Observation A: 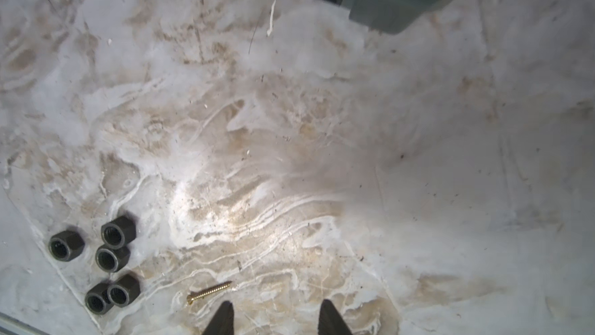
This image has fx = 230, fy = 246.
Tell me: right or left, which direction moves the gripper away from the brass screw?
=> Right
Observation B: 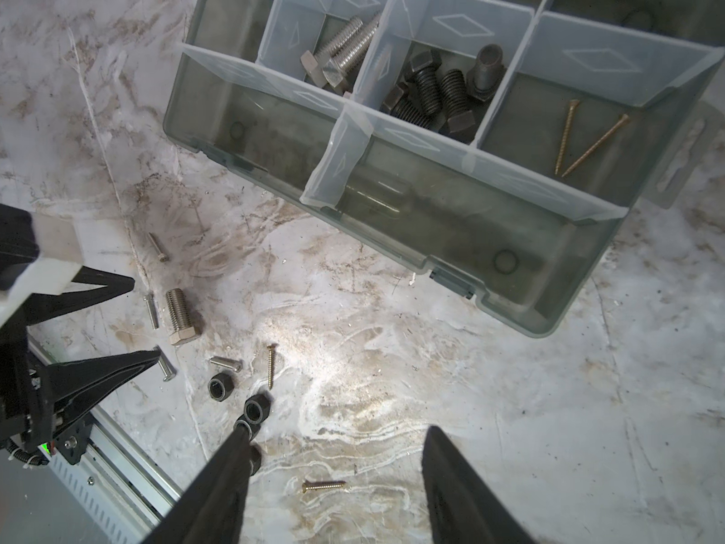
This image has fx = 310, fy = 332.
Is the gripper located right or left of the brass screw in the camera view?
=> Left
